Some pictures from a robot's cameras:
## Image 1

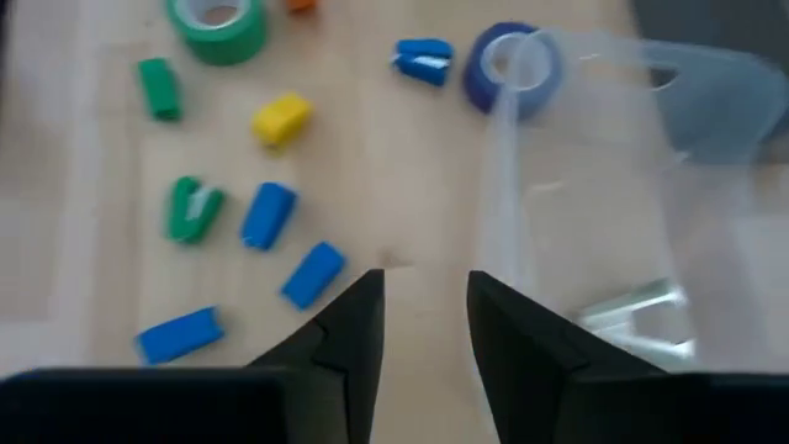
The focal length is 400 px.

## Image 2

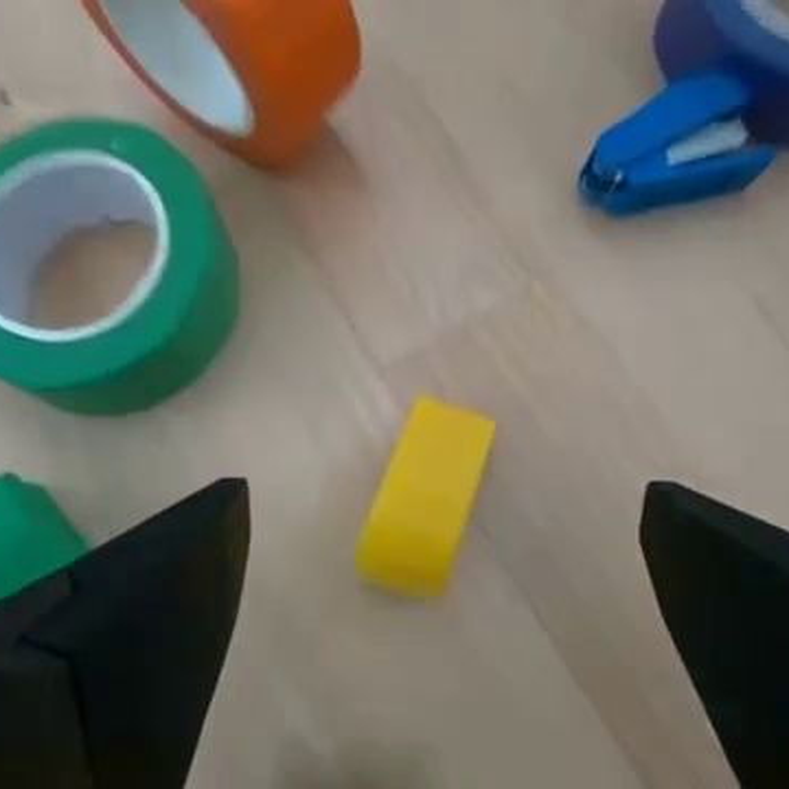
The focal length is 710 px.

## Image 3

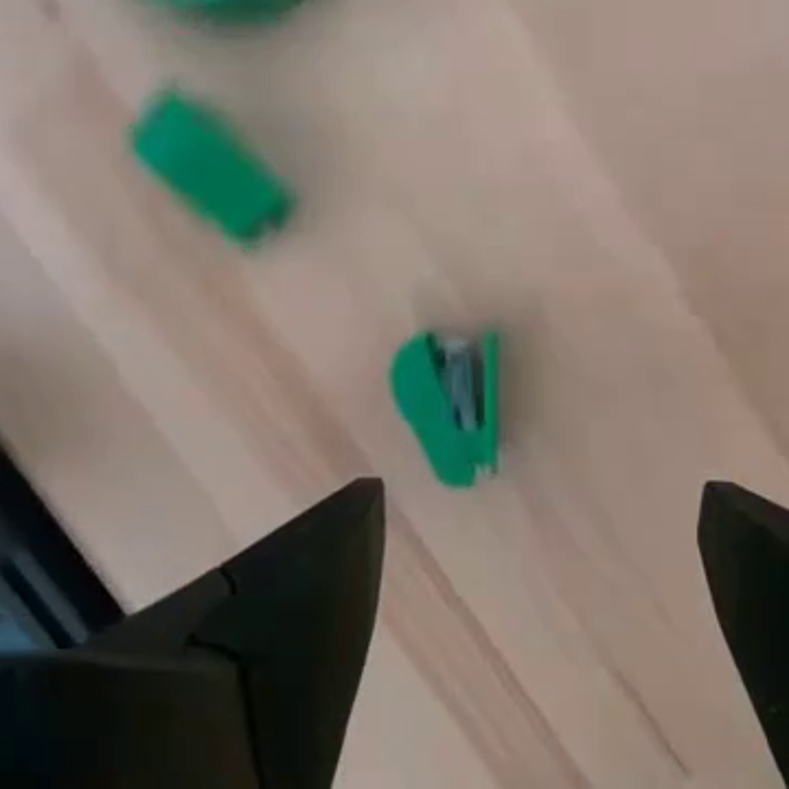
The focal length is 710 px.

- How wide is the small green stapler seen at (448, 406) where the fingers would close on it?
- 24 mm
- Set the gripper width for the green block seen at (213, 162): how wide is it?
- 20 mm
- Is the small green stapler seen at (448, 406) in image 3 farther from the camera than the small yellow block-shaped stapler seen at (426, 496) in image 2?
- yes
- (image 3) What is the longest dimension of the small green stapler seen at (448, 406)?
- 36 mm
